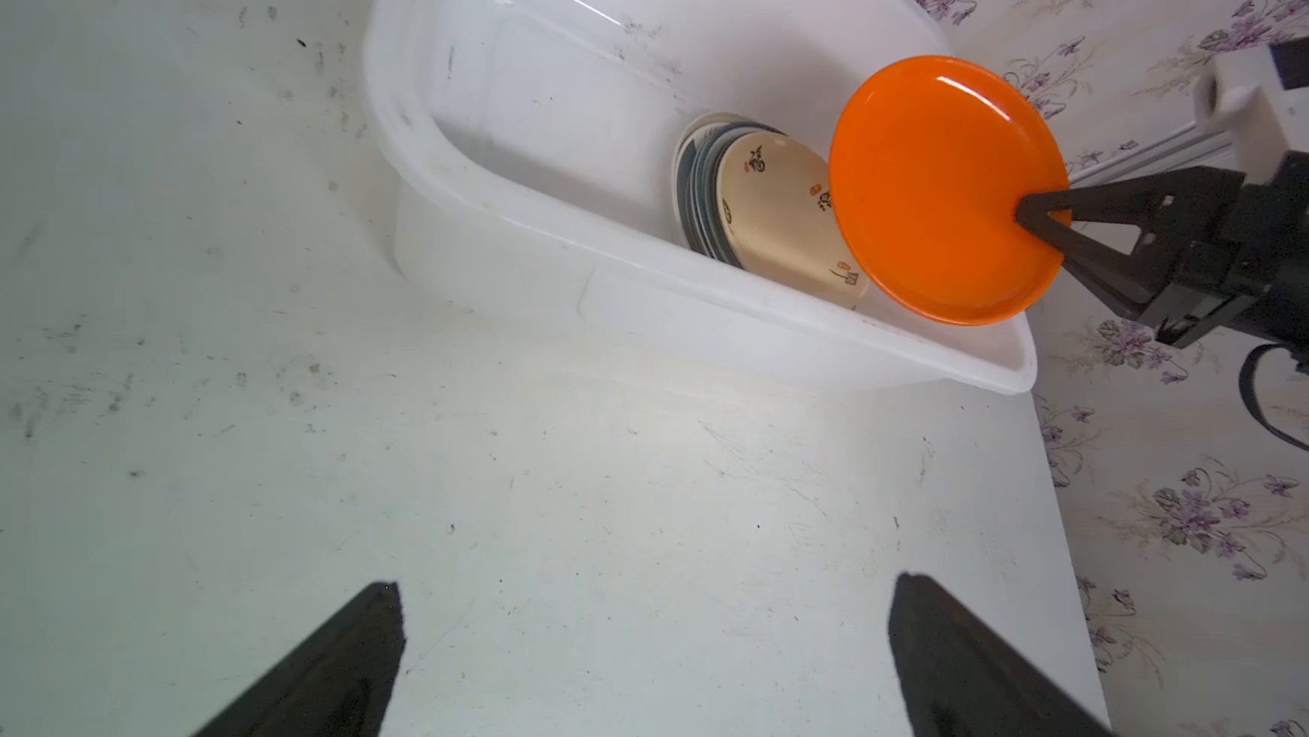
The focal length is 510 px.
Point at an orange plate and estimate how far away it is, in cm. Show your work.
Location: (944, 147)
Endpoints: (938, 320), (956, 59)
Span in the image = √((956 - 938)² + (320 - 59)²) = 262 px
Physical span ≈ 15.3 cm
Distance = focal length · physical span / span in the image = 510 · 15.3 / 262 = 29.8 cm
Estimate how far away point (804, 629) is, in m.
0.356
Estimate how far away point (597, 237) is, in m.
0.170
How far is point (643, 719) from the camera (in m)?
0.277
